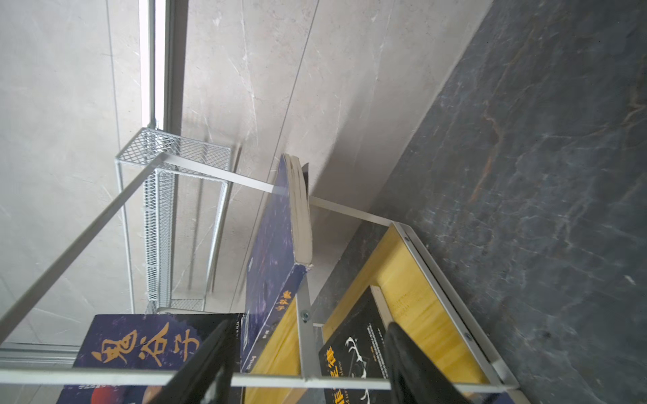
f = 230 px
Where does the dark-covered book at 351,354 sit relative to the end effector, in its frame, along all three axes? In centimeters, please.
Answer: 6.9 cm right, 26.8 cm down, 15.3 cm forward.
